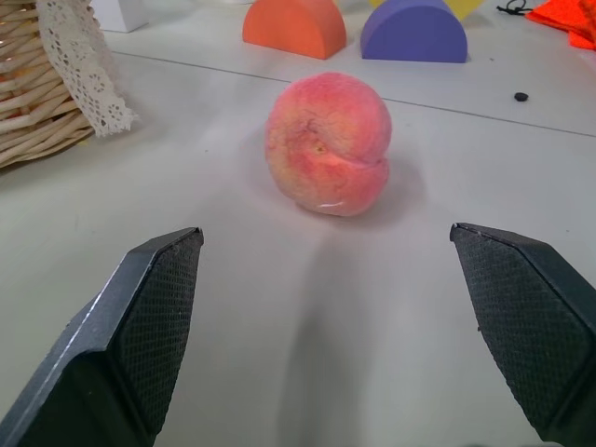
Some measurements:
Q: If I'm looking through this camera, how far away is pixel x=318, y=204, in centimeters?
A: About 17.9 cm
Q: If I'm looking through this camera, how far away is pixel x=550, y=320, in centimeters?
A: About 6.4 cm
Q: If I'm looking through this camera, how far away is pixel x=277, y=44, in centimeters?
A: About 36.2 cm
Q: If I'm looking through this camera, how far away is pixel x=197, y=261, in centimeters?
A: About 9.7 cm
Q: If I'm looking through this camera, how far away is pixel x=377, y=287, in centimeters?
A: About 15.5 cm
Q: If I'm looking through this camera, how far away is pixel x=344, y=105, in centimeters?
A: About 15.9 cm
